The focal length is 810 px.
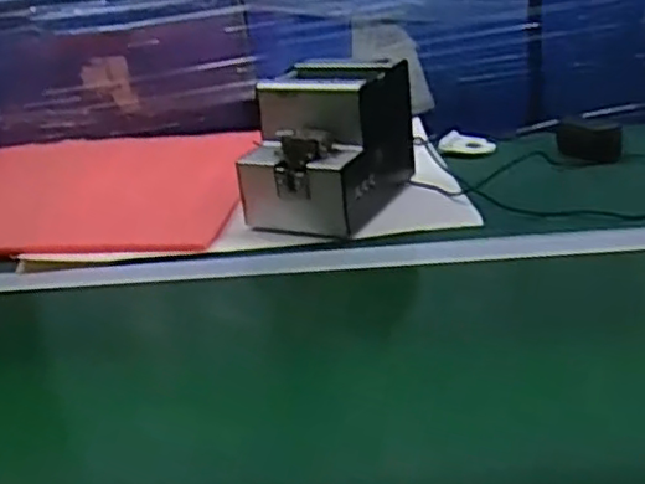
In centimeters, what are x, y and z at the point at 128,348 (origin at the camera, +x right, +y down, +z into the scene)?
(-31.7, 17.3, 132.1)

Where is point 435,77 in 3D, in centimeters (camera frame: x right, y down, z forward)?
(16.6, -24.0, 117.8)

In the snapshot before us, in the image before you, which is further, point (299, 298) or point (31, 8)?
point (299, 298)

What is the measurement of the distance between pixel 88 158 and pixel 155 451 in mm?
526

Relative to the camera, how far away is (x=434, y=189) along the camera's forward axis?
0.913m

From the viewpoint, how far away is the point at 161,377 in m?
1.369

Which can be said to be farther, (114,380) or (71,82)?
(114,380)

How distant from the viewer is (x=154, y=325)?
1.344 metres

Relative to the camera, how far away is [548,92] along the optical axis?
1175mm

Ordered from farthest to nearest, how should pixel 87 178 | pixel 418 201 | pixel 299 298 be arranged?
1. pixel 299 298
2. pixel 87 178
3. pixel 418 201

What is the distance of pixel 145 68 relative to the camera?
3.860 ft

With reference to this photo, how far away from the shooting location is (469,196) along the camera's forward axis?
0.878 meters

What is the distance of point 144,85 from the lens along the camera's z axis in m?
1.184

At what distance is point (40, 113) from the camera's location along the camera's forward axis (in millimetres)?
1216

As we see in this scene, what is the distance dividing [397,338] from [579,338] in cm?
32.7

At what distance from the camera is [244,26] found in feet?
3.807

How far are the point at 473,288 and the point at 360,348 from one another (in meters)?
0.237

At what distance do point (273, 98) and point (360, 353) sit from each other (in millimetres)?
756

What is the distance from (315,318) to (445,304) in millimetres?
243

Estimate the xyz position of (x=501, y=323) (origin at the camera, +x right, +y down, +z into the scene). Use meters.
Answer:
(0.329, 0.149, 1.480)

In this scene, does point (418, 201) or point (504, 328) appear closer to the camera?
point (418, 201)

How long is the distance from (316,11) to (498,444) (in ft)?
2.782

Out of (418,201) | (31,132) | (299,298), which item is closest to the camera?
(418,201)
